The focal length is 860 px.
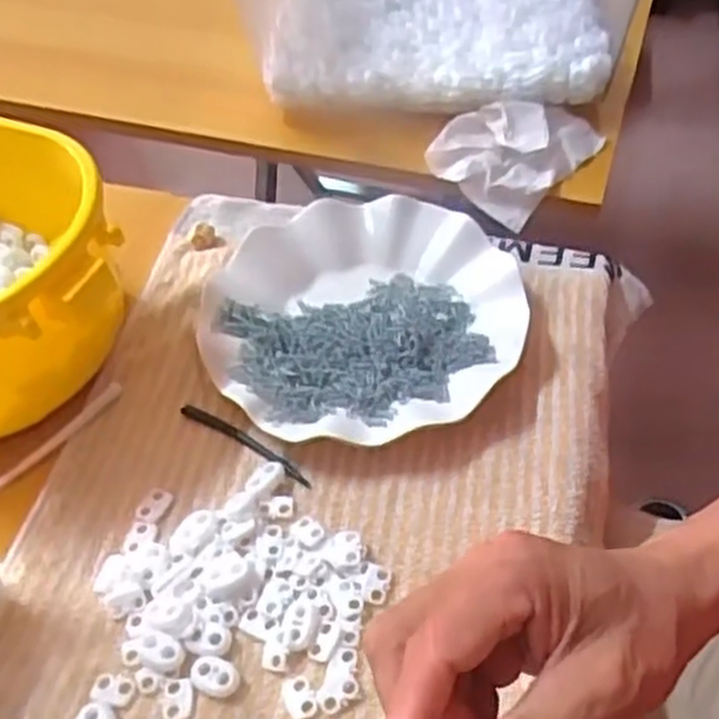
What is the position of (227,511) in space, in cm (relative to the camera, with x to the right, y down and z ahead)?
(-6.4, 7.6, 43.8)

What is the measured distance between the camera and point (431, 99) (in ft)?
2.078

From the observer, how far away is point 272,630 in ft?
1.301

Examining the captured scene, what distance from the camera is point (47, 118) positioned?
702 millimetres

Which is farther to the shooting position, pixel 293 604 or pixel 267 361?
pixel 267 361

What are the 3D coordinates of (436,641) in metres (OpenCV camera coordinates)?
(0.027, 0.096, 0.290)

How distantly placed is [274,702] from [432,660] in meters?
0.122

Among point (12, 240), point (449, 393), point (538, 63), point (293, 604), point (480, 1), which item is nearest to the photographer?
point (293, 604)

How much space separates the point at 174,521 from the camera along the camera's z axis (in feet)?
1.449

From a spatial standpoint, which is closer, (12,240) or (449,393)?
(449,393)

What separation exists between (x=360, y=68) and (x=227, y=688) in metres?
0.457

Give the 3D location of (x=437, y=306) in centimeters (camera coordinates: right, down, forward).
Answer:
(4.8, -3.1, 50.9)

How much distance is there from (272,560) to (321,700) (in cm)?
7.1

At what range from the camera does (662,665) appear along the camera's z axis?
0.938 feet

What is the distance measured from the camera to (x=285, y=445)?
0.448 metres

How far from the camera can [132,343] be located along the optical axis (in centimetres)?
52.2

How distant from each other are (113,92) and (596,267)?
0.415 metres

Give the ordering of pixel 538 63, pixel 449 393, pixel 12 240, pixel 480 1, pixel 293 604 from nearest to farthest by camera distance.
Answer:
pixel 293 604 → pixel 449 393 → pixel 12 240 → pixel 538 63 → pixel 480 1

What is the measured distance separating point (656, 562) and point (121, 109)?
543 millimetres

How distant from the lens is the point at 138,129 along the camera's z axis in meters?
0.683

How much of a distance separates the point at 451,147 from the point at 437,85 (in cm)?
5.5

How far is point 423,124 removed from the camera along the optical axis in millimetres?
654

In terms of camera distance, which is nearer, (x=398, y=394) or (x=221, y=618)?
(x=221, y=618)
